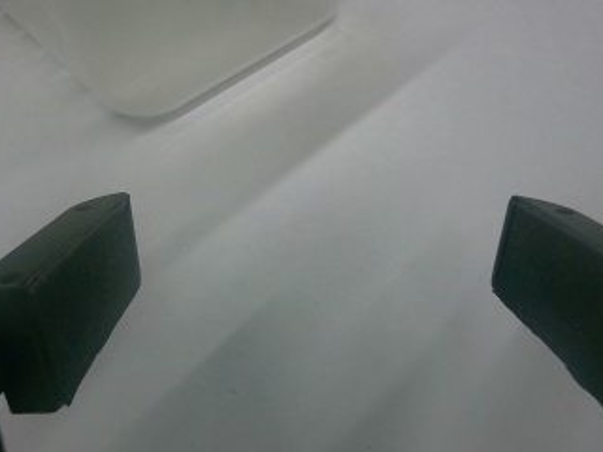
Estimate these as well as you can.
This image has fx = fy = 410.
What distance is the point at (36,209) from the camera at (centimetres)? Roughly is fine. The depth is 15 cm.
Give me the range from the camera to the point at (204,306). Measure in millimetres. About 133 mm.
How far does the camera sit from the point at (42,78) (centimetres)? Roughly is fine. Roughly 20 cm.
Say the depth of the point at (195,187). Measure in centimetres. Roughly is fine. The depth is 16 cm.
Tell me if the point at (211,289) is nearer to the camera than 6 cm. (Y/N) N
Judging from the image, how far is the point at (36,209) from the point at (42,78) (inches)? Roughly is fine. Close to 3 in.
